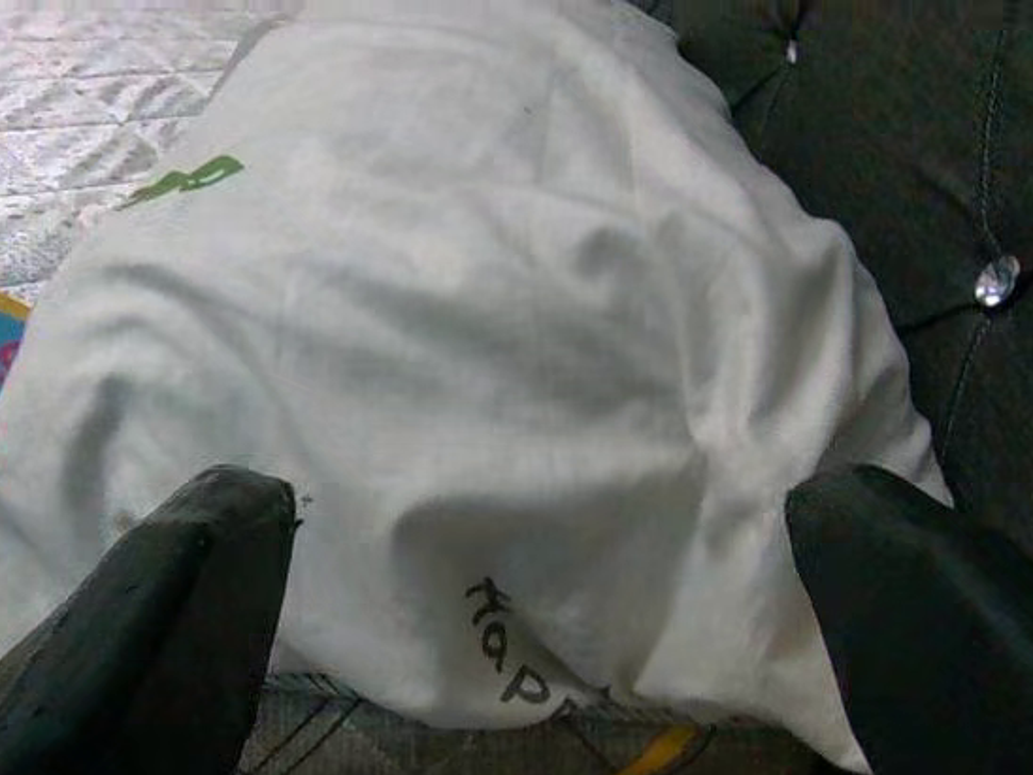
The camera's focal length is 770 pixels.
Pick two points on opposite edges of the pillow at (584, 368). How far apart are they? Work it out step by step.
Physical size ≈ 29.4 cm
Endpoints: (33, 311), (911, 403)
Size in pixels = √((911 - 33)² + (403 - 311)²) = 883 px
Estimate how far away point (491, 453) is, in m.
0.226
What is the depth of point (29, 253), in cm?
45.5
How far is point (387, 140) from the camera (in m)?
0.274
